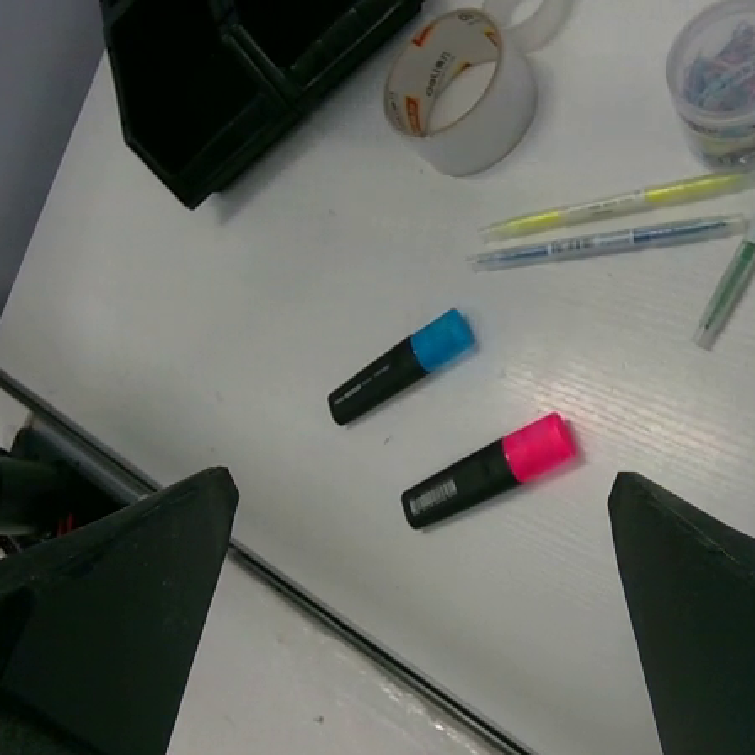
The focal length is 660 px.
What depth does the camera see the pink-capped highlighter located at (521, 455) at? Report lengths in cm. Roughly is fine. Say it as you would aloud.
thirty-four centimetres
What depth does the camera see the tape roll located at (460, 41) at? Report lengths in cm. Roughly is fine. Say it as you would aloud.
forty-one centimetres
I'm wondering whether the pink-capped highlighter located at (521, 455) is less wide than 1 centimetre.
nope
